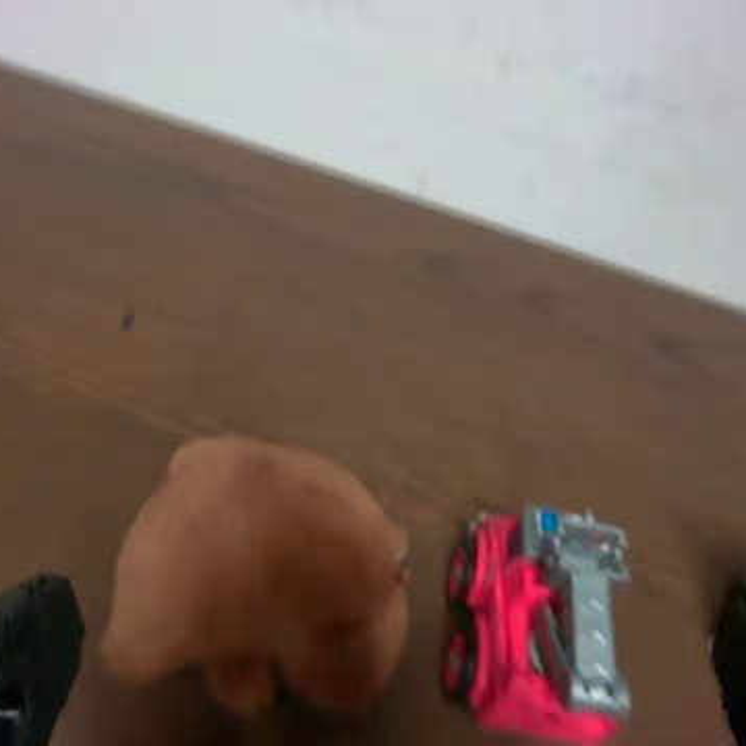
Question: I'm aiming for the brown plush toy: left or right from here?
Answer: Left.

